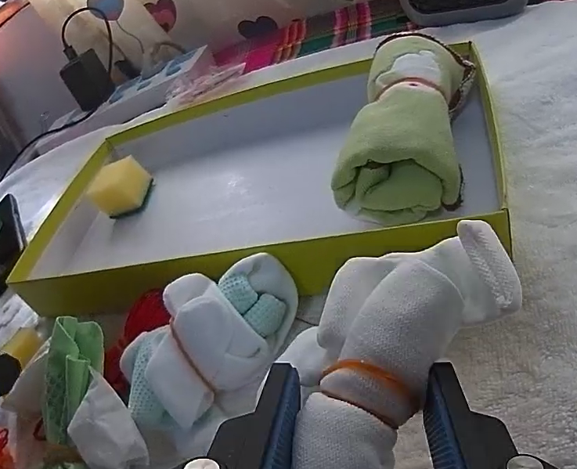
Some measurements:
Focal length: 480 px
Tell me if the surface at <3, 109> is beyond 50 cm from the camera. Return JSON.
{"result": true}

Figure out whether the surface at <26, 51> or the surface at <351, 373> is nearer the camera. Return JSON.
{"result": "surface at <351, 373>"}

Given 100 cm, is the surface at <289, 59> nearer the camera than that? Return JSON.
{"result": true}

